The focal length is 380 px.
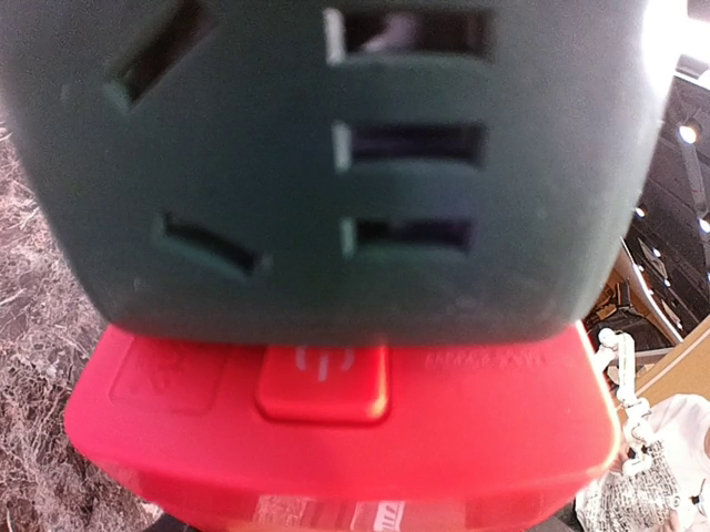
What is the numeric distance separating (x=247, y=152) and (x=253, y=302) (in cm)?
1.9

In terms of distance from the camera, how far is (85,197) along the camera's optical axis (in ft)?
0.132

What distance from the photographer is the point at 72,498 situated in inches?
8.20

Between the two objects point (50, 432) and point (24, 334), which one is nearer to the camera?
point (50, 432)

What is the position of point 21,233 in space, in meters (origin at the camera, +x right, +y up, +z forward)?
(-0.370, 0.039, 0.324)

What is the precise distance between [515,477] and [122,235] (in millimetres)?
58

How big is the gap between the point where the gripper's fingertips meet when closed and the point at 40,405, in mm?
309

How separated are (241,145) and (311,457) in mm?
38

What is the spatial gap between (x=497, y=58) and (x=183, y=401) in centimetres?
5.8

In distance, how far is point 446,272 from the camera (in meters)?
0.043

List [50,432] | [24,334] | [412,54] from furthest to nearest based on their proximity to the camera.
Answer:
[24,334] > [50,432] > [412,54]

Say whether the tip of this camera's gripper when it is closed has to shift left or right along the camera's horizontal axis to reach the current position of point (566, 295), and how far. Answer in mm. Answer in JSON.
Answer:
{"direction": "right", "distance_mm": 27}

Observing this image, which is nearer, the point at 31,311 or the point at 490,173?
the point at 490,173

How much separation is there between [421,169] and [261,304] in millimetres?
26

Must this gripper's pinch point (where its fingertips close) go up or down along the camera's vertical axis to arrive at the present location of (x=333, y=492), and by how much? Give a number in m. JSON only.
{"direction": "up", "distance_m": 0.027}

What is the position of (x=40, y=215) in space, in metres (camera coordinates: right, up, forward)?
(-0.373, 0.064, 0.359)

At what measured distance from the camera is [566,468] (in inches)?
1.53

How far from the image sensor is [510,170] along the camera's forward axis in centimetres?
3.7

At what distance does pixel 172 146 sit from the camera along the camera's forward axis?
0.037 metres

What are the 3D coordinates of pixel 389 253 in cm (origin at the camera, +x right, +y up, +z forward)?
(0.5, 0.2, 4.3)

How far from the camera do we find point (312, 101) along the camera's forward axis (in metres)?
0.034

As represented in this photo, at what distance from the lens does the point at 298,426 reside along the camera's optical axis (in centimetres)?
4.7

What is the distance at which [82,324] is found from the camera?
1.061ft

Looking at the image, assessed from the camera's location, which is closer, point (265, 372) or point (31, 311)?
point (265, 372)

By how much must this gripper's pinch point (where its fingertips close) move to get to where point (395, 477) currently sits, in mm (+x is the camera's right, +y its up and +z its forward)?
(4, 29, -51)

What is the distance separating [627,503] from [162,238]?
1.122 m

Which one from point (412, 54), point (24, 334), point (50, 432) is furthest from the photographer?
point (24, 334)
